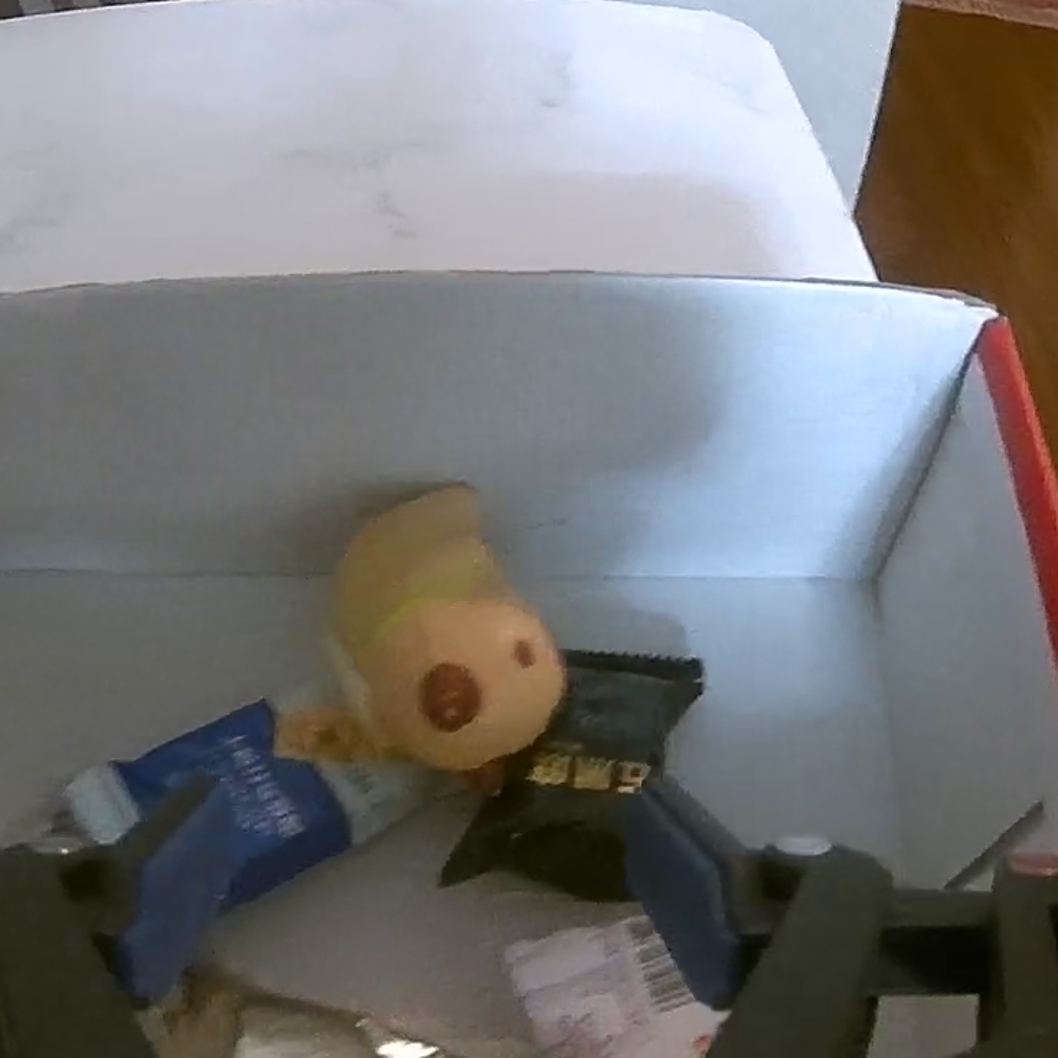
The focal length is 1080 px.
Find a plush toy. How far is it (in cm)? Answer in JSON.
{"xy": [441, 630], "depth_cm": 22.6}
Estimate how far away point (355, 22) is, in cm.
49.3
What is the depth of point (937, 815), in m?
0.23
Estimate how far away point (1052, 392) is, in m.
1.32
